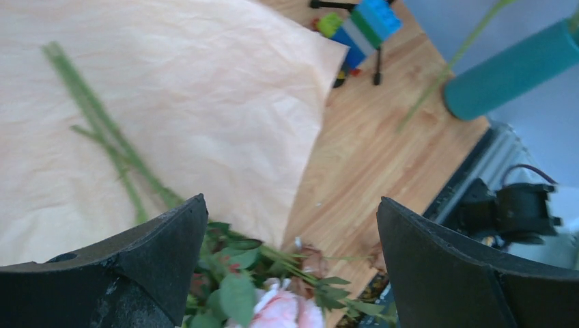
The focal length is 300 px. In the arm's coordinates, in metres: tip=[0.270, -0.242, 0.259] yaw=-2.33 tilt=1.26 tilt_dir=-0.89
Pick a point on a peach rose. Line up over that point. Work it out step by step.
Peach rose: at (284, 310)
Going straight down, the gripper lands at: (225, 237)
Offset right in the image ≈ 0.055 m
Offset up in the image ≈ -0.068 m
Image right, in the arm's axes = (cos(yaw), sin(yaw)) = (cos(-2.33), sin(-2.33)) = (-0.688, -0.725)
Image up, in the arm's axes = (-sin(yaw), cos(yaw)) = (0.725, -0.688)
Move = offset right × image right + offset up × image up = 0.055 × (-0.688, -0.725) + (-0.068) × (0.725, -0.688) = (-0.087, 0.007) m
New position = tip + move = (0.270, -0.242) + (-0.087, 0.007) = (0.183, -0.235) m
Distance to move = √((-0.087)² + 0.007²) = 0.087 m
Lined up to begin with (within 0.02 m)? 0.087 ≥ 0.02, so no
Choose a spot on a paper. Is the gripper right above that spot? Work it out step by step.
Paper: at (209, 74)
Going straight down, the gripper lands at: (225, 237)
Offset right in the image ≈ -0.034 m
Offset up in the image ≈ 0.224 m
Image right, in the arm's axes = (cos(yaw), sin(yaw)) = (cos(-2.33), sin(-2.33)) = (-0.688, -0.725)
Image up, in the arm's axes = (-sin(yaw), cos(yaw)) = (0.725, -0.688)
Move = offset right × image right + offset up × image up = -0.034 × (-0.688, -0.725) + 0.224 × (0.725, -0.688) = (0.186, -0.129) m
New position = tip + move = (0.270, -0.242) + (0.186, -0.129) = (0.456, -0.371) m
Distance to move = √(0.186² + (-0.129)²) = 0.226 m
Lined up (within 0.02 m)? 0.226 ≥ 0.02, so no
